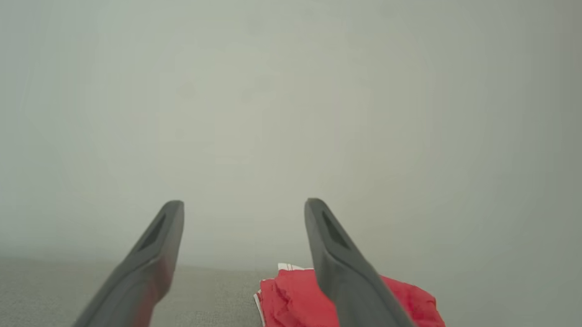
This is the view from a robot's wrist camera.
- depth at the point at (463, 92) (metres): 0.570
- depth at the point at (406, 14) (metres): 0.524
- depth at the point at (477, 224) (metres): 0.637
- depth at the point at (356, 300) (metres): 0.072
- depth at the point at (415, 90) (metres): 0.557
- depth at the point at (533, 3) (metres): 0.549
